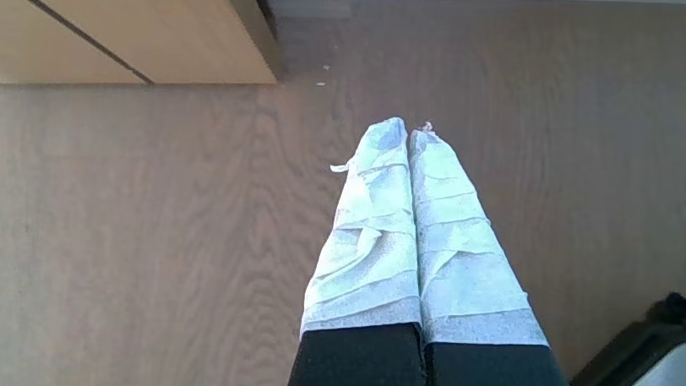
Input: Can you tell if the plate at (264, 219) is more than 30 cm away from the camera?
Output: Not visible
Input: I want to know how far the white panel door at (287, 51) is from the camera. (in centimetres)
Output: Not found
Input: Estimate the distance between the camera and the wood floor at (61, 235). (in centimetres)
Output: 66.4 cm
